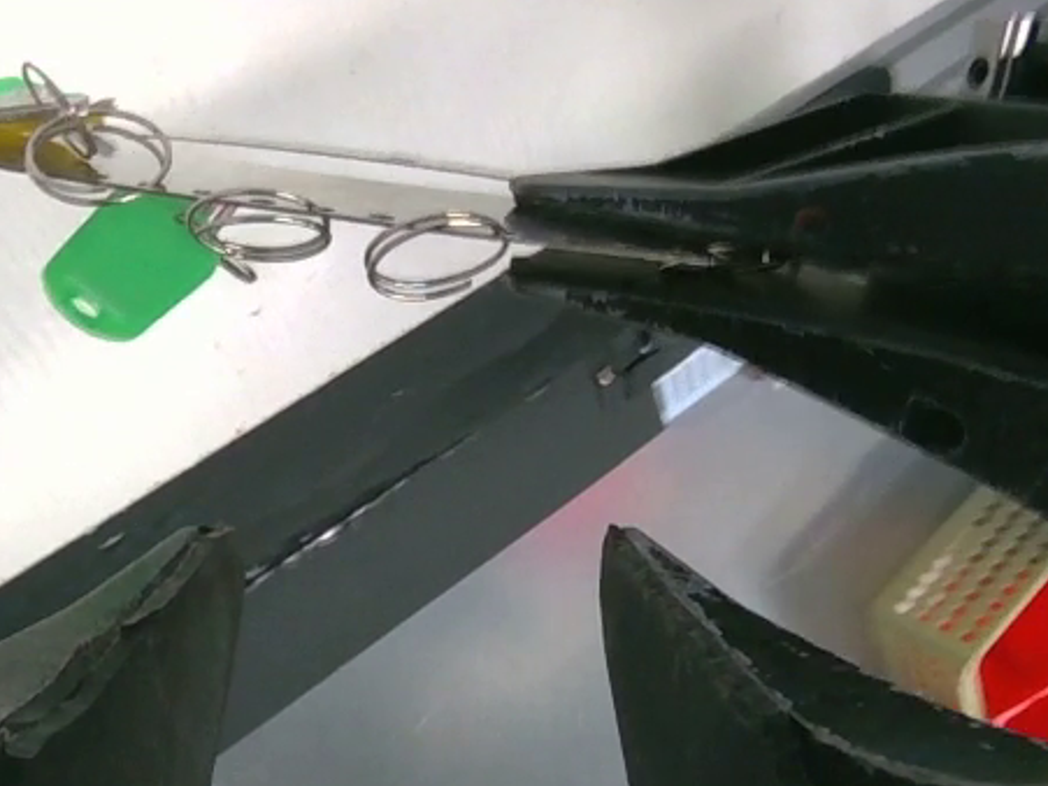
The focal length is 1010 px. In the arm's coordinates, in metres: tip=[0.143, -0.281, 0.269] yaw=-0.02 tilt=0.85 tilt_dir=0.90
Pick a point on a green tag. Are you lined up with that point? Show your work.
Green tag: at (128, 266)
Where the gripper would land if lowered vertically: (28, 340)
Error right in the image ≈ -0.019 m, ignoring height (the point only appears right of the landing spot because of the viewpoint)
Error up in the image ≈ 0.038 m
Image right, in the arm's axes = (cos(yaw), sin(yaw)) = (cos(-0.02), sin(-0.02)) = (1.000, -0.020)
Image up, in the arm's axes = (-sin(yaw), cos(yaw)) = (0.020, 1.000)
Move = error right × image right + error up × image up = -0.019 × (1.000, -0.020) + 0.038 × (0.020, 1.000) = (-0.018, 0.038) m
Goal = tip + move = (0.143, -0.281) + (-0.018, 0.038) = (0.125, -0.243) m
Length of the move = √((-0.018)² + 0.038²) = 0.042 m
Lined up (within 0.02 m)? 0.042 ≥ 0.02, so no
